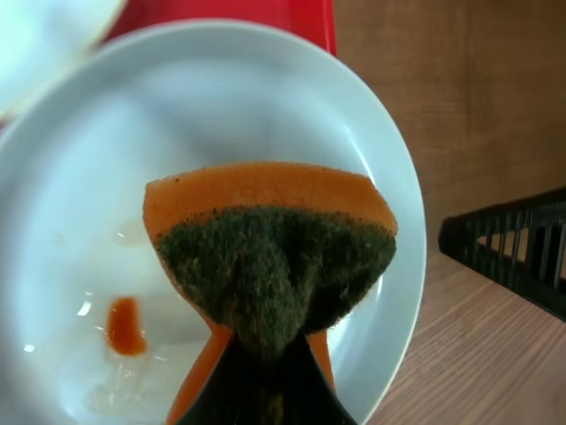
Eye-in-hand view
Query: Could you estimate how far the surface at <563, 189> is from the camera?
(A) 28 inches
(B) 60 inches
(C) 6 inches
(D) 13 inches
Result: C
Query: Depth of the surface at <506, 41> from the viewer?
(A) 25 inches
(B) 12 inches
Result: B
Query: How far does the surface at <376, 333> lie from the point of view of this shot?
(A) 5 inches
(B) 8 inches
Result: B
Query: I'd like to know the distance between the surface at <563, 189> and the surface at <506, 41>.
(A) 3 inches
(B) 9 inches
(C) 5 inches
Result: B
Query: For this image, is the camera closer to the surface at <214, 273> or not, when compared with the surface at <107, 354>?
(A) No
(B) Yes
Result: B
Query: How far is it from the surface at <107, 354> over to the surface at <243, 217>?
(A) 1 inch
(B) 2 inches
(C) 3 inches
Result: C
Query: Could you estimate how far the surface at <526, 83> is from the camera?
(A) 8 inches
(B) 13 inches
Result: B
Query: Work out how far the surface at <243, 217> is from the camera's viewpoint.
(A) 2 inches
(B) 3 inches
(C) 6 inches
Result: B
